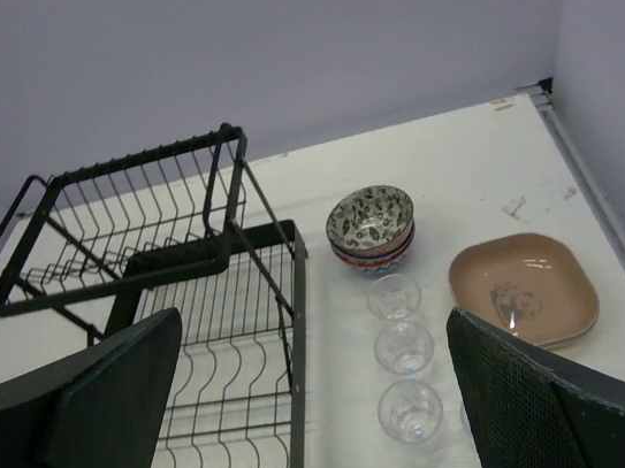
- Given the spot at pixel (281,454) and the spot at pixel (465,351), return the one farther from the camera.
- The spot at pixel (281,454)
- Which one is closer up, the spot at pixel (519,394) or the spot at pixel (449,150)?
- The spot at pixel (519,394)
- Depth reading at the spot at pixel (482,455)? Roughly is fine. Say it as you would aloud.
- Twelve centimetres
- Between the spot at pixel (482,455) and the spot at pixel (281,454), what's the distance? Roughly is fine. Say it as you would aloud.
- Forty-four centimetres
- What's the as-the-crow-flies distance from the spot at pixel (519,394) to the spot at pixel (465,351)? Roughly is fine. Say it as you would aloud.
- Three centimetres
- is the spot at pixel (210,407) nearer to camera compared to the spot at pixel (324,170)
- Yes
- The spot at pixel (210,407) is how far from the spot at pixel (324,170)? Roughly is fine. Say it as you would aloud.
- Forty-three centimetres
